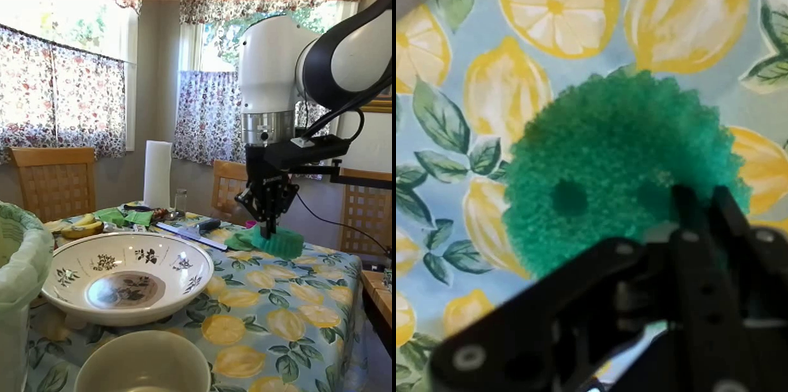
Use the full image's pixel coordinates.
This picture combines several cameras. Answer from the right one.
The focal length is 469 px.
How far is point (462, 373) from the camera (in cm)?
8.0
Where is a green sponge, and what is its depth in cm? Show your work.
Position in the image: (604, 162)
Endpoints: (505, 195), (724, 127)
Apparent span = √((724 - 505)² + (195 - 127)²) = 229 px
Physical span ≈ 8.6 cm
Depth = focal length × physical span / apparent span = 469 × 8.6 / 229 = 17.6 cm
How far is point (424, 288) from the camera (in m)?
0.42
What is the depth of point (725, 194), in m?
0.16
